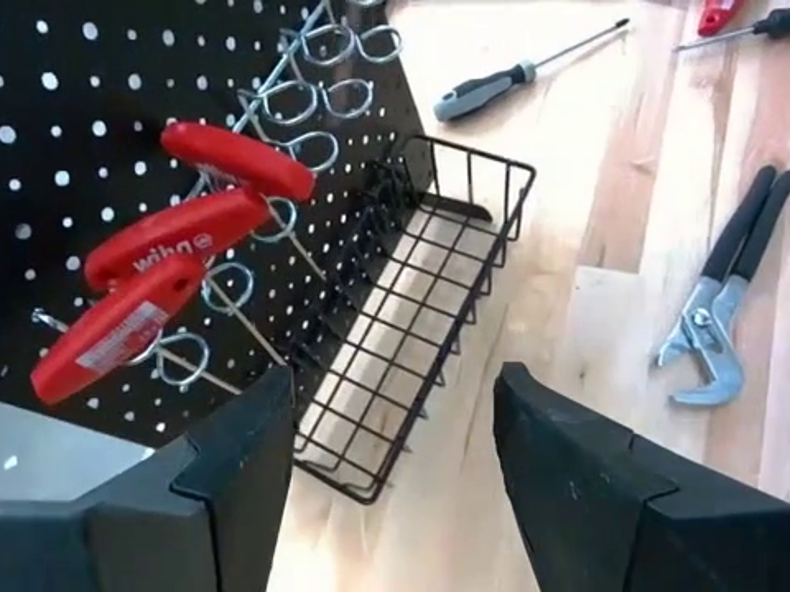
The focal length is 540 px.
With x increasing rightward, is the step dx from the red T-handled key near (223, 153) to the image centre positive?
=> Yes.
Hit the red T-handled key near (223, 153) sideways toward the farthest side edge of the frame. Which way is that, right or left?
=> Right.
Of the two sideways gaps around the red handle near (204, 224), is the gap to the left border the smaller one?
=> Yes.
